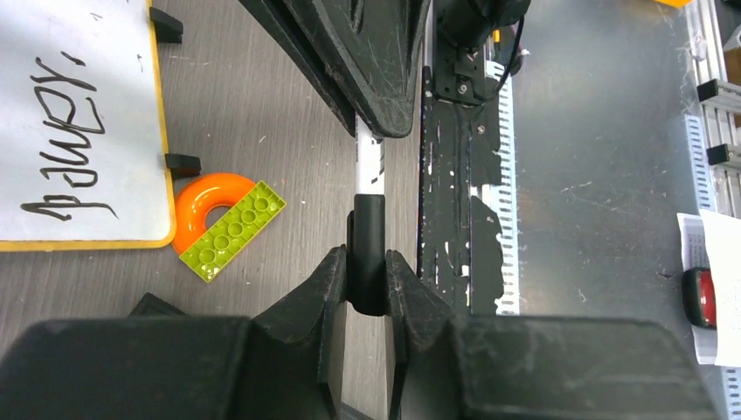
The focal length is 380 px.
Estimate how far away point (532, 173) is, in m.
0.486
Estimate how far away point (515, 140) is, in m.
0.488
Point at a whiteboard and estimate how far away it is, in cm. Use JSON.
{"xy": [86, 183], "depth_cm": 25.9}
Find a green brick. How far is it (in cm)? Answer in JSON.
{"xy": [227, 236], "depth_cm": 32.5}
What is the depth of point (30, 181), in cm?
22.7
